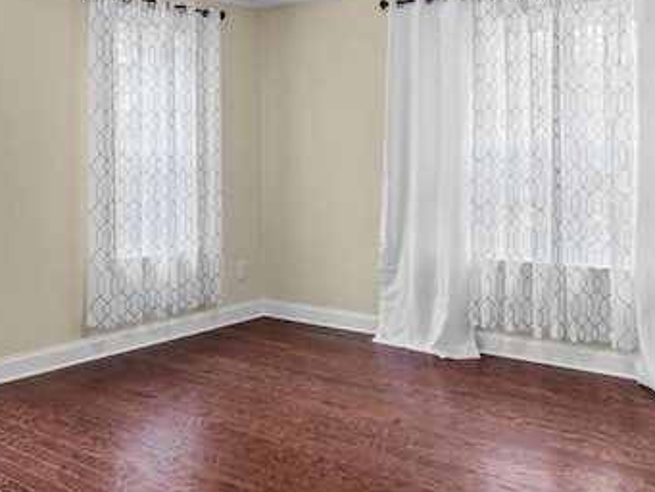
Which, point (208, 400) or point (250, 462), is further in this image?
point (208, 400)

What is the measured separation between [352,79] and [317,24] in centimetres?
56

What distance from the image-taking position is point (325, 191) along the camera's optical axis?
5.73 metres

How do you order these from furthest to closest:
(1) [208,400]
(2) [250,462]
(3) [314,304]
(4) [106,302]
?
(3) [314,304] > (4) [106,302] > (1) [208,400] > (2) [250,462]

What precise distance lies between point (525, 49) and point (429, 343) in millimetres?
2009

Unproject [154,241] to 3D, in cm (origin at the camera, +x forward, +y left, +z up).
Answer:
(515, 118, 4)

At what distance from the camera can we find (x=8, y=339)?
4.51 meters

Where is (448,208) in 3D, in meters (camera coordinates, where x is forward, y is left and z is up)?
(4.90, -0.80, 0.25)

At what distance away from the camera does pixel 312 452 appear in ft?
11.1

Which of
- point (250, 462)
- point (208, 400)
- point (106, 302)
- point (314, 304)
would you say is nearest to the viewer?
point (250, 462)

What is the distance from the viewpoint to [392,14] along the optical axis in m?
5.04

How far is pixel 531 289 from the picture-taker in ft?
15.3

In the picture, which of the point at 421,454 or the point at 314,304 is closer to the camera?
the point at 421,454

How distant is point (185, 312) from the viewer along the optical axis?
557 cm

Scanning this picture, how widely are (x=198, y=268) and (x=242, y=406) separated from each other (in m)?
1.70

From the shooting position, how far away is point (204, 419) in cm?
382

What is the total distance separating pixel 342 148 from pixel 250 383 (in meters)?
2.00

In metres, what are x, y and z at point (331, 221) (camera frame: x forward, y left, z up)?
(5.73, -0.03, 0.19)

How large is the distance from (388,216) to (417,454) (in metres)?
2.16

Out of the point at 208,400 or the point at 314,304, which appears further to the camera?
the point at 314,304

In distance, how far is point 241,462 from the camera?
130 inches

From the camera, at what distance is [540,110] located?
4.48 metres

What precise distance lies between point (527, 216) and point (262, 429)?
6.86 ft
